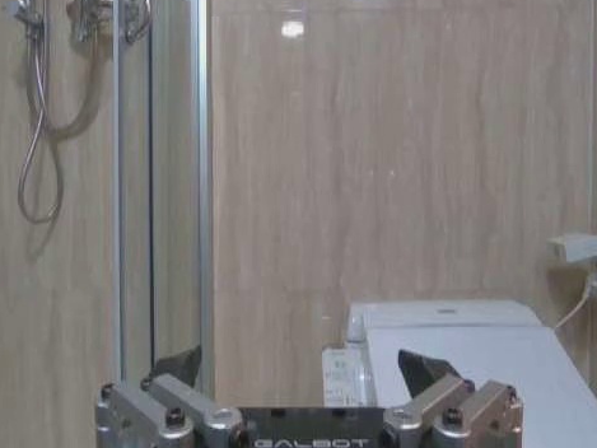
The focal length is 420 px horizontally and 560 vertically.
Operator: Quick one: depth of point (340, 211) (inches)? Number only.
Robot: 40.5
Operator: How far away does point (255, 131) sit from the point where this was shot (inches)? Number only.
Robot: 40.6
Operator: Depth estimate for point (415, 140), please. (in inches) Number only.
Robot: 40.4
